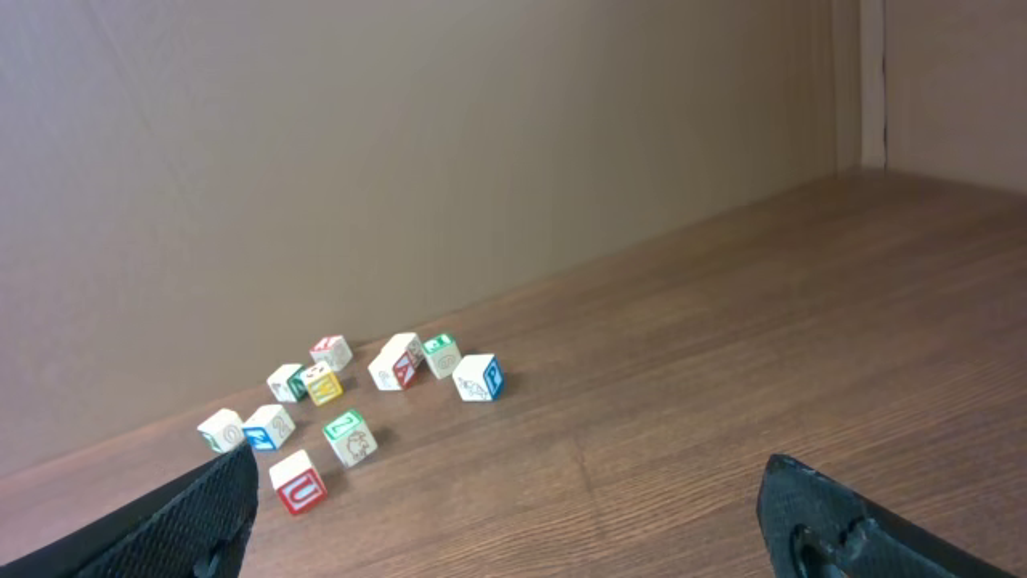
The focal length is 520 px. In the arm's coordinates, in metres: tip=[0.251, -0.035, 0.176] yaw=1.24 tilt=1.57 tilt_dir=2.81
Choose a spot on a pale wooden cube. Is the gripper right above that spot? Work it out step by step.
Pale wooden cube: at (347, 432)
Going straight down, the gripper lands: below the picture
Error right in the picture ≈ -0.192 m
Error up in the picture ≈ 0.268 m
Picture right, in the arm's axes = (cos(yaw), sin(yaw)) = (cos(1.24), sin(1.24)) = (0.325, 0.946)
Picture up, in the arm's axes = (-sin(yaw), cos(yaw)) = (-0.946, 0.325)
Move = error right * picture right + error up * picture up = -0.192 * (0.325, 0.946) + 0.268 * (-0.946, 0.325) = (-0.316, -0.095) m
Goal = tip + move = (0.251, -0.035) + (-0.316, -0.095) = (-0.065, -0.130) m
Distance to move = sqrt((-0.316)^2 + (-0.095)^2) = 0.330 m
Lined up (within 0.02 m)? 0.330 >= 0.02, so no
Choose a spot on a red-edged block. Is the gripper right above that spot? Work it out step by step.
Red-edged block: at (297, 484)
Going straight down, the gripper lands: below the picture
Error right in the picture ≈ -0.223 m
Error up in the picture ≈ 0.225 m
Picture right, in the arm's axes = (cos(yaw), sin(yaw)) = (cos(1.24), sin(1.24)) = (0.325, 0.946)
Picture up, in the arm's axes = (-sin(yaw), cos(yaw)) = (-0.946, 0.325)
Move = error right * picture right + error up * picture up = -0.223 * (0.325, 0.946) + 0.225 * (-0.946, 0.325) = (-0.285, -0.138) m
Goal = tip + move = (0.251, -0.035) + (-0.285, -0.138) = (-0.034, -0.173) m
Distance to move = sqrt((-0.285)^2 + (-0.138)^2) = 0.317 m
Lined up (within 0.02 m)? 0.317 >= 0.02, so no
